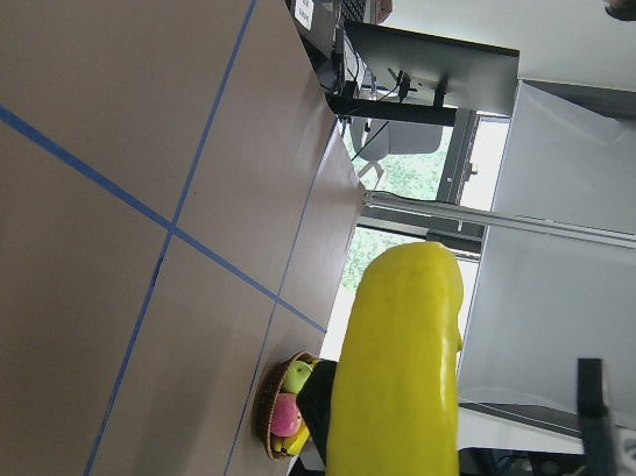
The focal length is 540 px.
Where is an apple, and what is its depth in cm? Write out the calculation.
Location: (288, 418)
Edge pixels: (286, 393), (286, 437)
Apparent size = 437 - 393 = 44 px
Actual size ≈ 8.3 cm
Distance from the camera = focal length · actual size / apparent size = 540 · 8.3 / 44 = 101.9 cm
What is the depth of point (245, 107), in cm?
76.9
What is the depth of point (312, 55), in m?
1.104
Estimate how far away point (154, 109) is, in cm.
58.6
